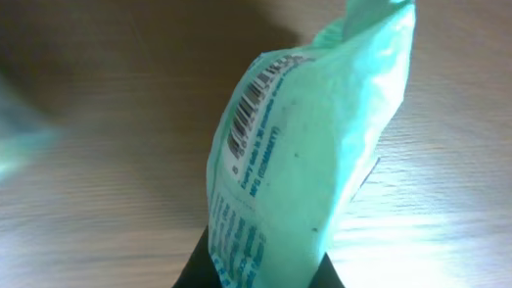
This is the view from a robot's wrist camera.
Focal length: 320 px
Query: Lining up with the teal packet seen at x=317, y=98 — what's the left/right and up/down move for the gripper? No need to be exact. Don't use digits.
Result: right thirteen millimetres, up fifty millimetres
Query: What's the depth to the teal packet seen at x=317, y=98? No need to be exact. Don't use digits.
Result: sixty-two millimetres
